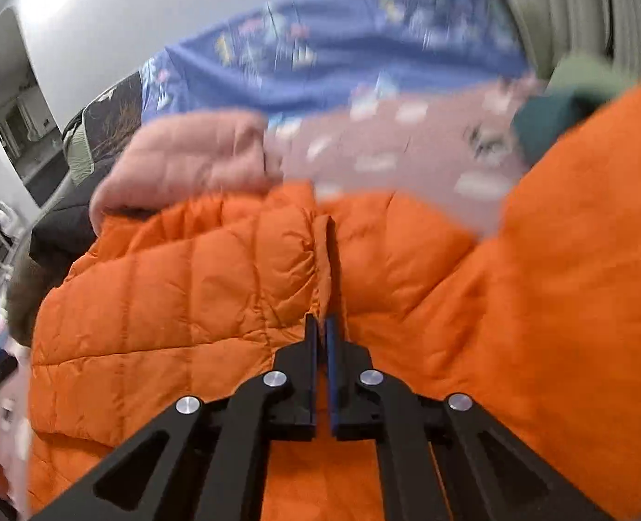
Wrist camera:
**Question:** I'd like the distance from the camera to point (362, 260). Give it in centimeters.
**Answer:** 19.3

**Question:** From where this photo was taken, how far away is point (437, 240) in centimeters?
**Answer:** 18.0

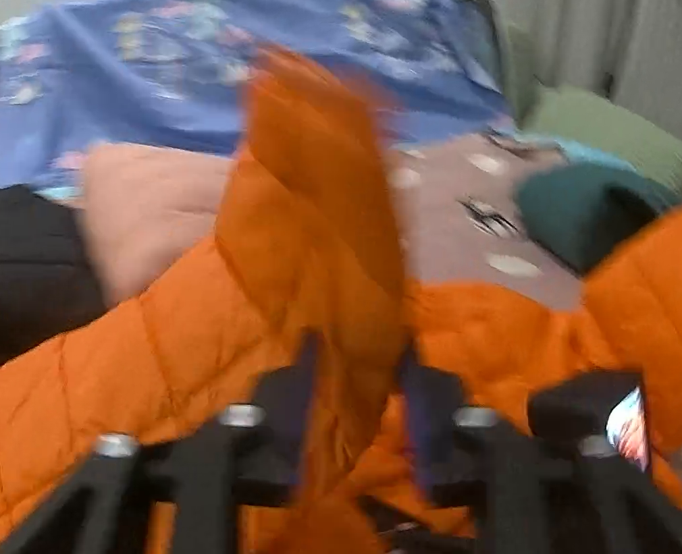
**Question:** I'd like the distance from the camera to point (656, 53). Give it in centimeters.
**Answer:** 82.1

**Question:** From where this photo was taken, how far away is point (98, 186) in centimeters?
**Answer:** 32.4

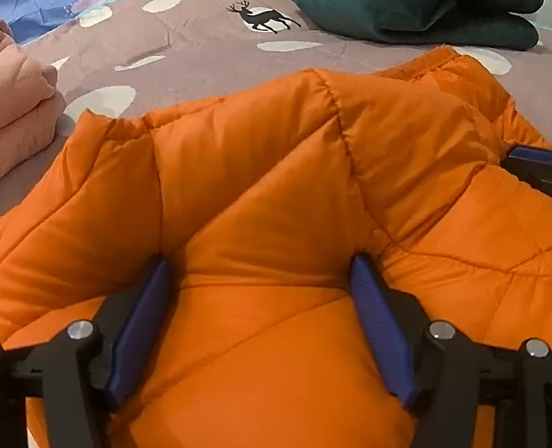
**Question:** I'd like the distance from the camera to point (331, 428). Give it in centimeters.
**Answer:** 6.9

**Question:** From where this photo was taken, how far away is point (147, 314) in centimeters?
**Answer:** 8.9

